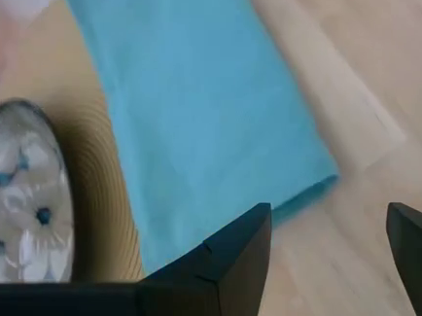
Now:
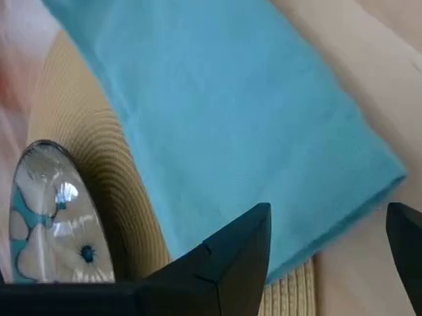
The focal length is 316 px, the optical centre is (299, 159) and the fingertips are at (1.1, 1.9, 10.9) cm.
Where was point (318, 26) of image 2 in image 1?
[295, 51]
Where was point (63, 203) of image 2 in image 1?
[26, 163]
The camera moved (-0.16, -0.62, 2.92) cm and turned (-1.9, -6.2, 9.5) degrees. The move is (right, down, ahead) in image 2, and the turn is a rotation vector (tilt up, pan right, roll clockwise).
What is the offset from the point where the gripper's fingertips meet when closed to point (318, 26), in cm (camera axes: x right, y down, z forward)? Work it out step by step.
Match in image 1: (295, 51)
Lens distortion: small
Without the rotation = (295, 51) rotated by (1.9, 6.2, -9.5) degrees = (310, 38)
Shift in y = 38 - 26 = 12 px
Pixels from centre = 38 - 159 = -121 px
Depth = (focal length * move down - pixels from centre * move ahead) / shift = (316 * (-0.62) - (-121) * 2.92) / 12 = (-195.92 - (-353.32)) / 12 = 157.4 / 12 = 13.1 cm
Right of the camera = (x - centre x) * depth / focal length = (318 - 299) * 13.1 / 316 = 0.8 cm
Down from the camera = (y - centre y) * depth / focal length = (26 - 159) * 13.1 / 316 = -5.5 cm
Offset = (right, down, depth) - fingertips = (0.8, -5.5, 13.1) - (1.1, 1.9, 10.9) = (-0.3, -7.4, 2.2) cm
Would the fingertips close on that exact spot? no
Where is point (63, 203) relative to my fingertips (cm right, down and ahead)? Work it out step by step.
Match in image 1: (26, 163)
Lens distortion: small
Without the rotation = (26, 163) rotated by (1.9, 6.2, -9.5) degrees = (84, 191)
Shift in x = 84 - 63 = 21 px
Pixels from centre = 84 - 299 = -215 px
Depth = (focal length * move right - pixels from centre * move ahead) / shift = (316 * (-0.16) - (-215) * 2.92) / 21 = (-50.56 - (-627.8)) / 21 = 577.24 / 21 = 27.5 cm
Right of the camera ≈ -20.8 cm
Down from the camera ≈ 3.9 cm
Offset = (right, down, depth) - fingertips = (-20.8, 3.9, 27.5) - (1.1, 1.9, 10.9) = (-21.9, 2.0, 16.6) cm
Would the fingertips close on that exact spot? no
